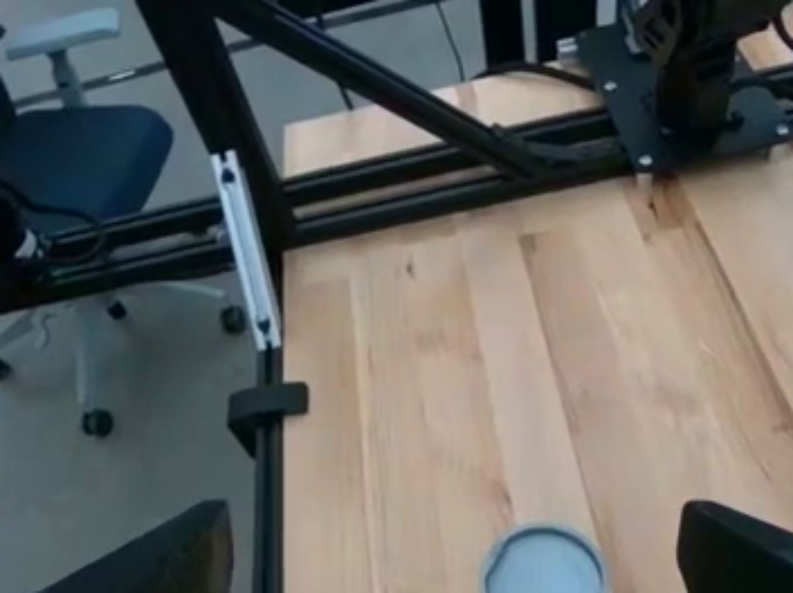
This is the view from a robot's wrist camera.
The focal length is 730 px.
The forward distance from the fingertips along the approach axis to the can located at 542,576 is 23 cm.
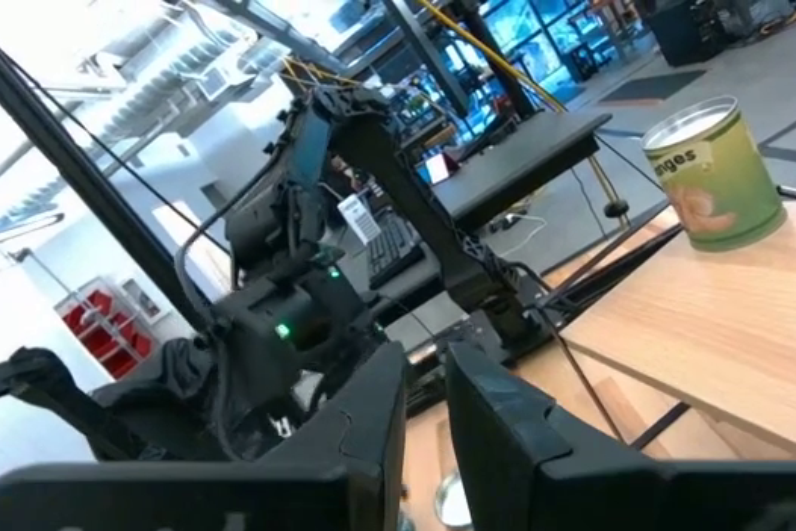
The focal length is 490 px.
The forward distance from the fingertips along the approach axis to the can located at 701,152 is 27 cm.
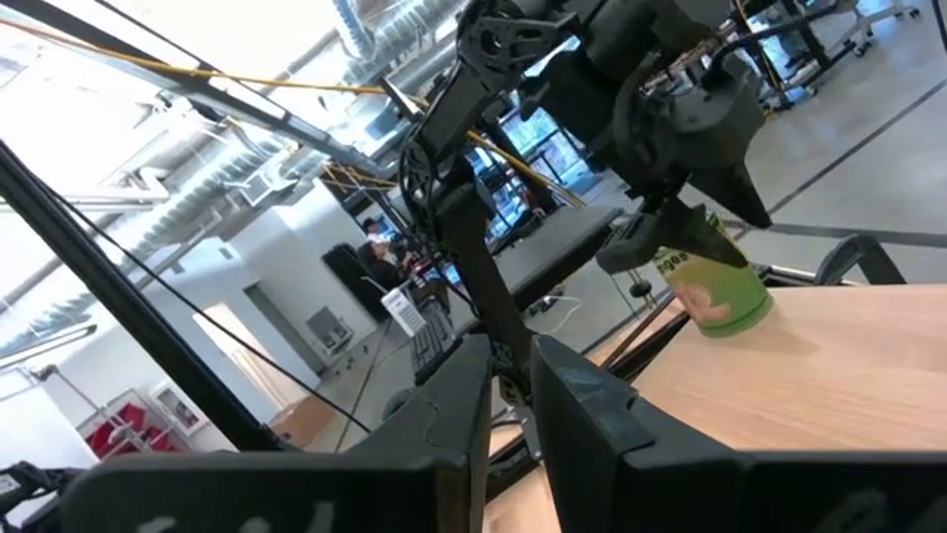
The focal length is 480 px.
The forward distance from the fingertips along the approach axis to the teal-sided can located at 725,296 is 28 cm.
